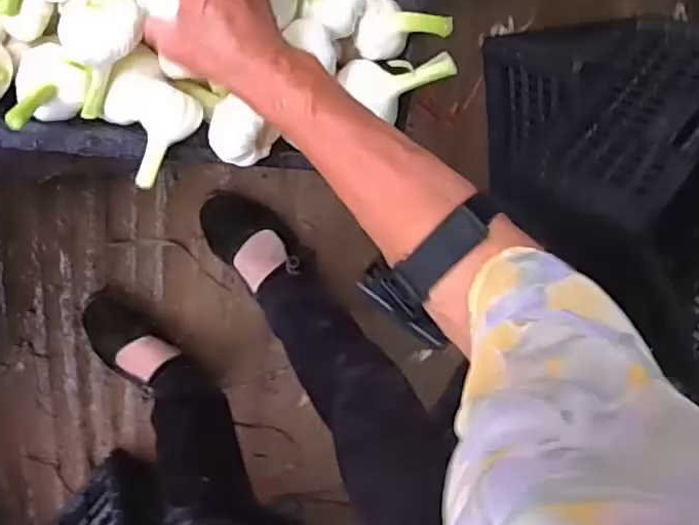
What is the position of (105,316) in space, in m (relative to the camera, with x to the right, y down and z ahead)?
(-0.336, 0.081, 0.830)

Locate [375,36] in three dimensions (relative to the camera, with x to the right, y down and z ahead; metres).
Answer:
(0.025, -0.191, 0.513)

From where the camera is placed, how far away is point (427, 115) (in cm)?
93.6

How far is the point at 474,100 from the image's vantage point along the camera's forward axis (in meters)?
0.967

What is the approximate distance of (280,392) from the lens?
1.040 meters

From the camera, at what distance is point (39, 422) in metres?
0.886

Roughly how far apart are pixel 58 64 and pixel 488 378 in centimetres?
39.2

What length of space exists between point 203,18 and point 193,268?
57.2 centimetres

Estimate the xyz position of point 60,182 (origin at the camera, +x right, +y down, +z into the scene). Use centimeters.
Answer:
(-38.0, -10.0, 76.4)

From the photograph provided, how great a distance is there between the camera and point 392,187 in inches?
13.61

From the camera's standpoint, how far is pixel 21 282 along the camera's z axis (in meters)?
0.781

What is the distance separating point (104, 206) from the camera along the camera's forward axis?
802 millimetres

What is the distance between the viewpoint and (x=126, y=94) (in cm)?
45.7

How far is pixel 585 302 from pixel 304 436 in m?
0.881

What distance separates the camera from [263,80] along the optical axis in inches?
14.03
